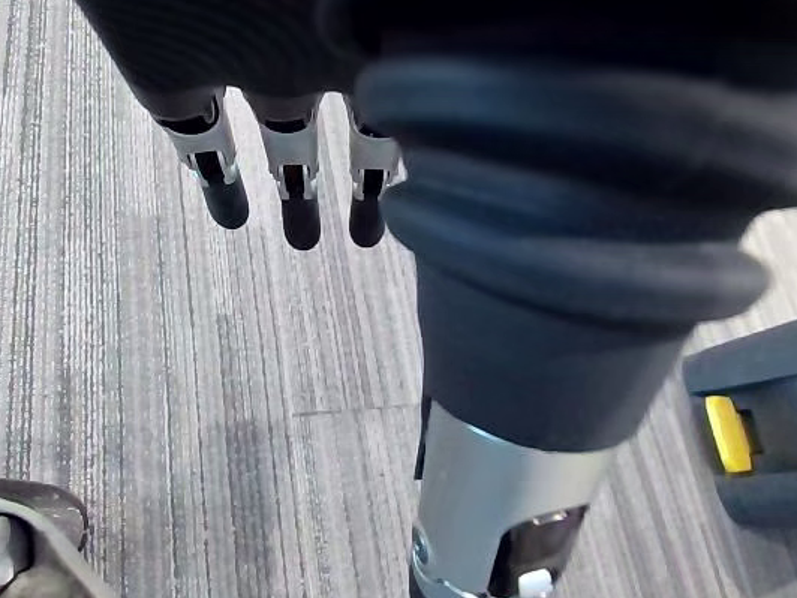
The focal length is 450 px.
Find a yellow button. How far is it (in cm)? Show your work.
Location: (728, 430)
Edge pixels: (719, 396), (740, 471)
Size in the image = √((740 - 719)² + (471 - 396)²) = 78 px
Physical size ≈ 10.8 cm
Distance = focal length × physical size / size in the image = 450 × 10.8 / 78 = 62.3 cm
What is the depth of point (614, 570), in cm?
50.8
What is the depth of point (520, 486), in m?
0.071
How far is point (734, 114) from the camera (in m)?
0.047
